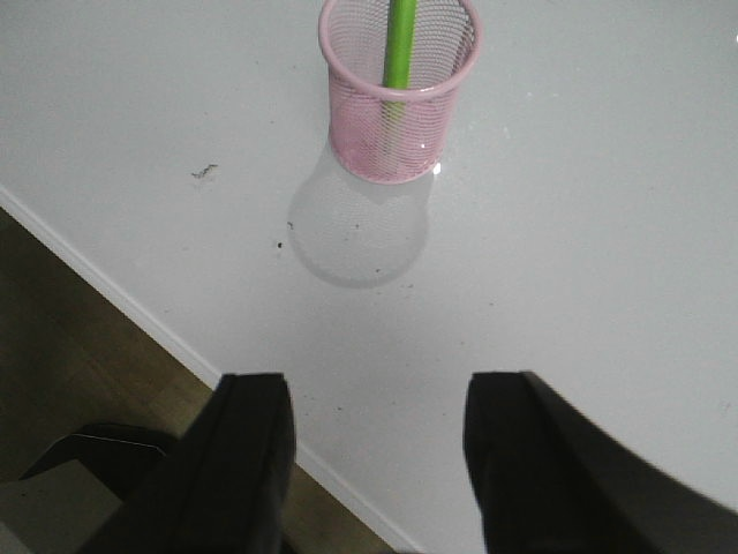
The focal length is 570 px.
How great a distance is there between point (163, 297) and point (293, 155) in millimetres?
129

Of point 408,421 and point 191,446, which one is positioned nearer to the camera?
point 191,446

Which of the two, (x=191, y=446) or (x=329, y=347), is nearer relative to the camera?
(x=191, y=446)

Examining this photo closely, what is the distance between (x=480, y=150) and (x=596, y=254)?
0.11 meters

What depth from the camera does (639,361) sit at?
354 millimetres

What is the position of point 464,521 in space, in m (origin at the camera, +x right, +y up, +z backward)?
(0.054, -0.140, -0.313)

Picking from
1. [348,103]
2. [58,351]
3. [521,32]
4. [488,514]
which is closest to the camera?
[488,514]

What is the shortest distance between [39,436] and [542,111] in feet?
3.21

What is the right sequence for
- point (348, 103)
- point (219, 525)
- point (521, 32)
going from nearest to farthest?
point (219, 525) → point (348, 103) → point (521, 32)

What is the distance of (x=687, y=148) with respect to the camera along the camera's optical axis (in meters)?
0.42

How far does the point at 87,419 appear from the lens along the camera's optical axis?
1.00 meters

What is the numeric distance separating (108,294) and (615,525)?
0.34 m

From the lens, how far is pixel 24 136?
387 mm

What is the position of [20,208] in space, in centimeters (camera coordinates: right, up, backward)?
(-22.1, 3.5, -36.7)

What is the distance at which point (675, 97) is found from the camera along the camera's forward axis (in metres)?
0.44

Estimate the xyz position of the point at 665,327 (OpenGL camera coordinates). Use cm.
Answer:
(19.1, -4.0, -36.4)

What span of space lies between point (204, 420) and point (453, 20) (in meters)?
0.30

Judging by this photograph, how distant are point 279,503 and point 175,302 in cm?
27.1

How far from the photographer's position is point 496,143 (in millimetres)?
409

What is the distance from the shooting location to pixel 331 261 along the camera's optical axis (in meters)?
0.37

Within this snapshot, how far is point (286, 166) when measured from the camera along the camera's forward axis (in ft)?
1.28

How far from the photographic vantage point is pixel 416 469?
12.64 inches

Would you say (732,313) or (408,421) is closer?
(408,421)
